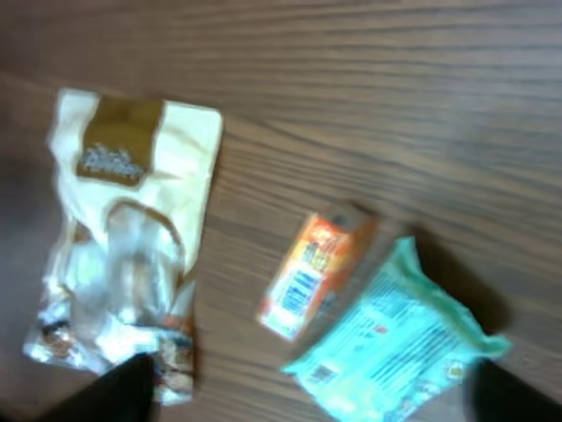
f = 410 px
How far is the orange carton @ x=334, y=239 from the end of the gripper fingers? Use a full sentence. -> The orange carton lies roughly 111 millimeters from the fingertips.
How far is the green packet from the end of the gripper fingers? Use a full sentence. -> The green packet lies roughly 151 millimeters from the fingertips.
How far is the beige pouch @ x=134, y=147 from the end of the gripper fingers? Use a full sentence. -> The beige pouch lies roughly 248 millimeters from the fingertips.
